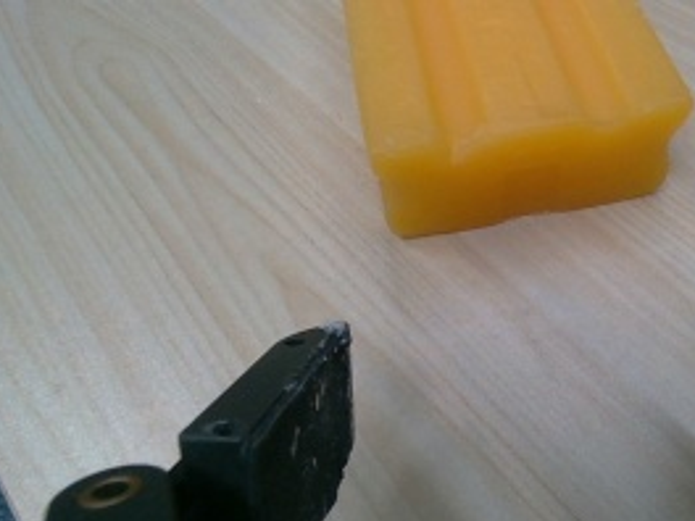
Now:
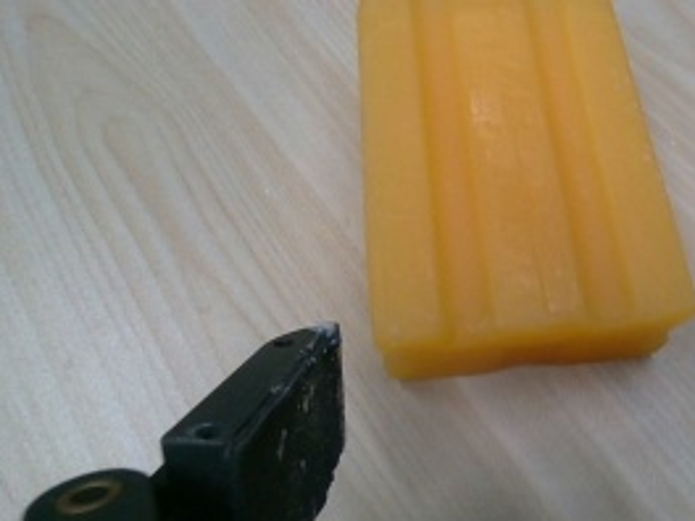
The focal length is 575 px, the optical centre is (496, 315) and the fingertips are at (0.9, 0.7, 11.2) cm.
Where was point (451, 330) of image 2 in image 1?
[446, 143]
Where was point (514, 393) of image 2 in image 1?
[526, 245]
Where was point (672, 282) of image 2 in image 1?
[658, 74]
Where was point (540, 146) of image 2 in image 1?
out of view
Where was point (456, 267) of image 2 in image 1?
[442, 78]
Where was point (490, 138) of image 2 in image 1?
out of view
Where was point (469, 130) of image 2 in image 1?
out of view
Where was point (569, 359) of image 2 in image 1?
[573, 200]
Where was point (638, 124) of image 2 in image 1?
out of view
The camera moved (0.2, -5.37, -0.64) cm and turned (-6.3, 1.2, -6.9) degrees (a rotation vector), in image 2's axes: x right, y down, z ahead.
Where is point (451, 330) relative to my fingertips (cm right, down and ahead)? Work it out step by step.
Match in image 1: (446, 143)
Lens distortion: small
Without the rotation = (446, 143) rotated by (6.3, -1.2, 6.9) degrees = (457, 65)
Shift in y = 65 - 330 = -265 px
Pixels from centre = 65 - 315 = -250 px
Depth = (focal length * move down - pixels from centre * move ahead) / shift = (575 * (-5.37) - (-250) * (-0.64)) / (-265) = (-3087.75 - 160) / (-265) = -3247.75 / (-265) = 12.3 cm
Right of the camera = (x - centre x) * depth / focal length = (451 - 496) * 12.3 / 575 = -1.0 cm
Down from the camera = (y - centre y) * depth / focal length = (330 - 315) * 12.3 / 575 = 0.3 cm
Offset = (right, down, depth) - fingertips = (-1.0, 0.3, 12.3) - (0.9, 0.7, 11.2) = (-1.9, -0.4, 1.1) cm
Would the fingertips close on that exact spot? maybe
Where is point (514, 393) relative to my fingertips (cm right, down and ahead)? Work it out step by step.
Match in image 1: (526, 245)
Lens distortion: small
Without the rotation = (526, 245) rotated by (6.3, -1.2, 6.9) degrees = (527, 183)
Shift in y = 183 - 393 = -210 px
Pixels from centre = 183 - 315 = -132 px
Depth = (focal length * move down - pixels from centre * move ahead) / shift = (575 * (-5.37) - (-132) * (-0.64)) / (-210) = (-3087.75 - 84.48) / (-210) = -3172.23 / (-210) = 15.1 cm
Right of the camera = (x - centre x) * depth / focal length = (514 - 496) * 15.1 / 575 = 0.5 cm
Down from the camera = (y - centre y) * depth / focal length = (393 - 315) * 15.1 / 575 = 2.0 cm
Offset = (right, down, depth) - fingertips = (0.5, 2.0, 15.1) - (0.9, 0.7, 11.2) = (-0.4, 1.3, 3.9) cm
Would the fingertips close on that exact spot? no
